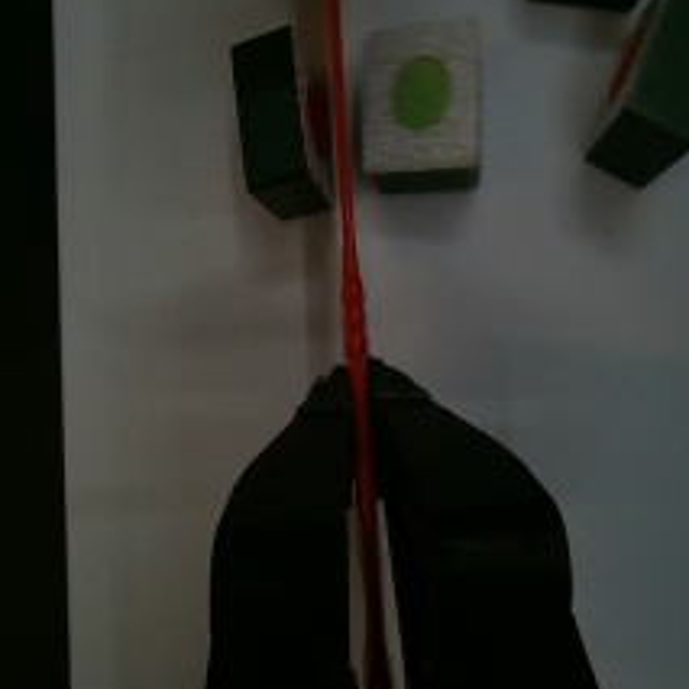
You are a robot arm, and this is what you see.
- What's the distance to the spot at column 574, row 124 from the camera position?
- Roughly 181 millimetres.
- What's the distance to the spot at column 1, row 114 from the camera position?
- Roughly 217 millimetres.
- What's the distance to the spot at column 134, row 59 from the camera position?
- Roughly 208 millimetres.
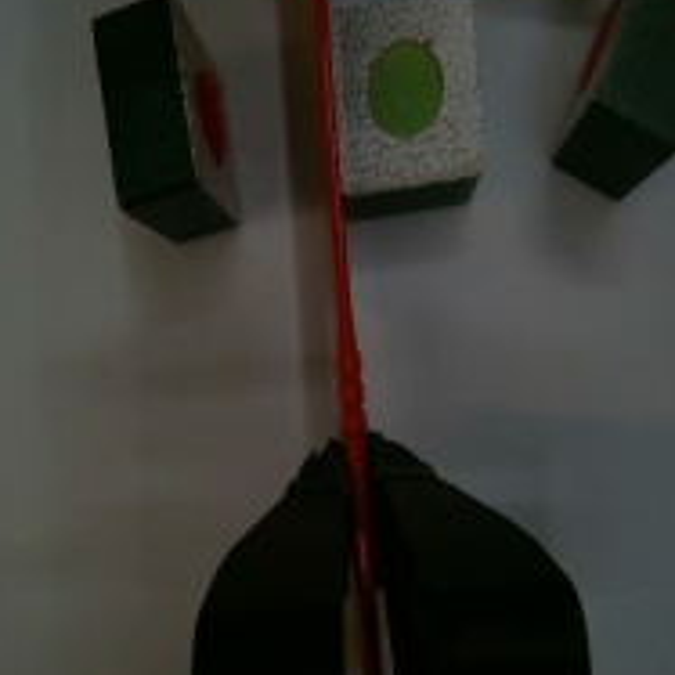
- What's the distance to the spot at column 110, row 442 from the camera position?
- Roughly 176 millimetres.
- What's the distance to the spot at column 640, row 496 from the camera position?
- Roughly 158 millimetres.
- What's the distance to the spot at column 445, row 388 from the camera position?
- Roughly 166 millimetres.
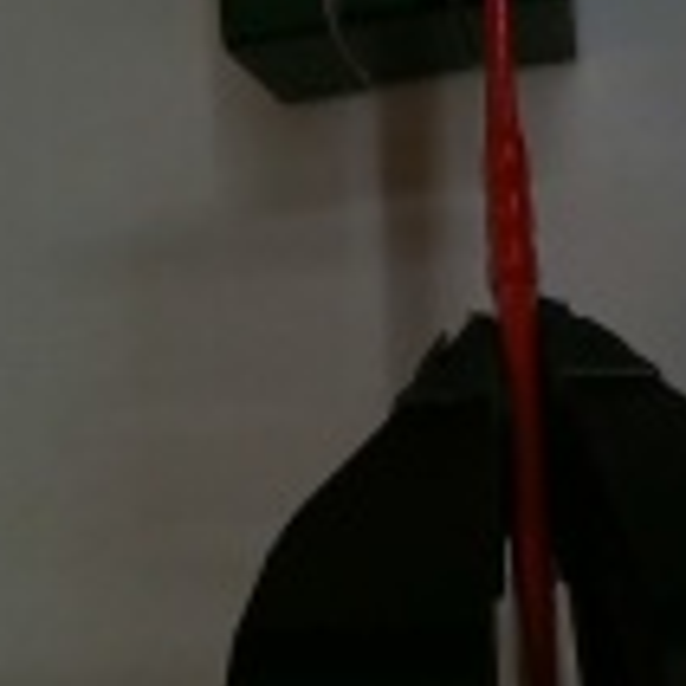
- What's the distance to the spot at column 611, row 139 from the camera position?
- Roughly 207 millimetres.
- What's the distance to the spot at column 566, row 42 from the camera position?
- Roughly 196 millimetres.
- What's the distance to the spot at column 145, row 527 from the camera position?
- Roughly 227 millimetres.
